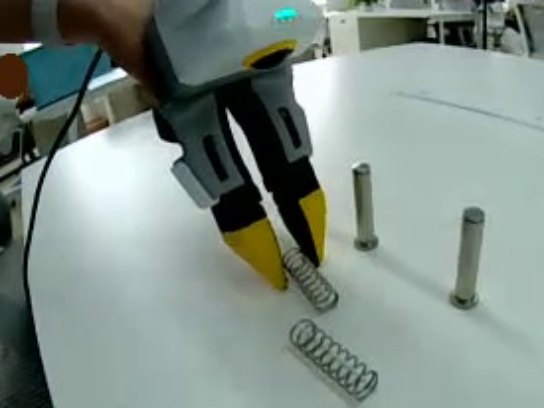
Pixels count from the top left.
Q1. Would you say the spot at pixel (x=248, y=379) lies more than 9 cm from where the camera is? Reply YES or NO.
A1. YES

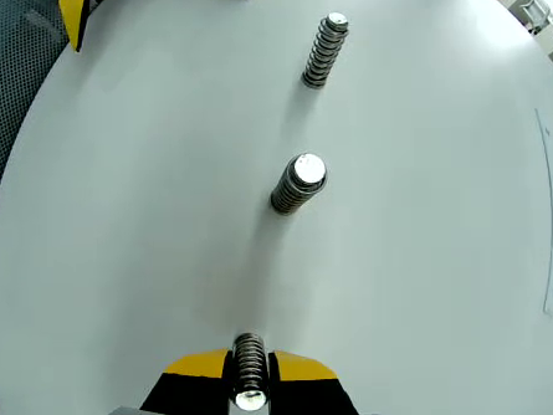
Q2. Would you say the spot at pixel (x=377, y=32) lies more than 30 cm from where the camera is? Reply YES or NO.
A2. NO

